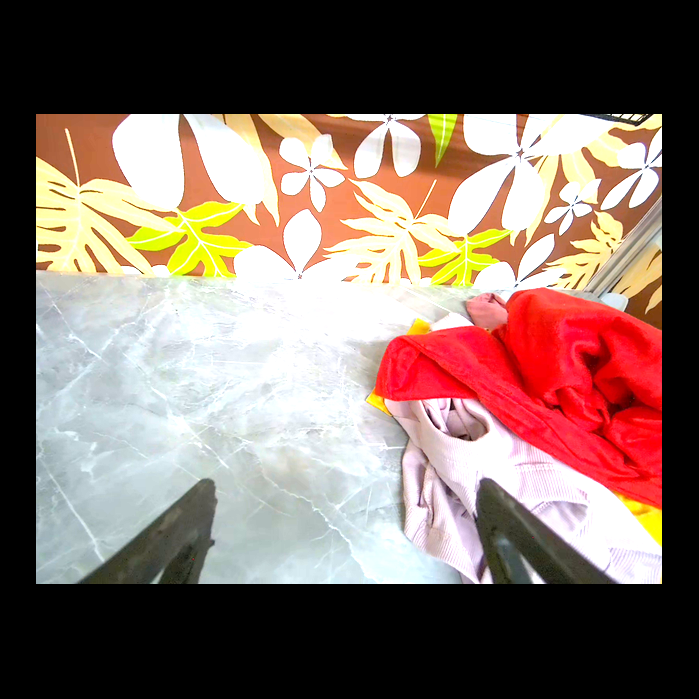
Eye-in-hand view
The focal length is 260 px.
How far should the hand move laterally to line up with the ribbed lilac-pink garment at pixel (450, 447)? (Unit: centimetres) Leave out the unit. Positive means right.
+8.6

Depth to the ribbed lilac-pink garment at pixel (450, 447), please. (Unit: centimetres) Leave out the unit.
20.9

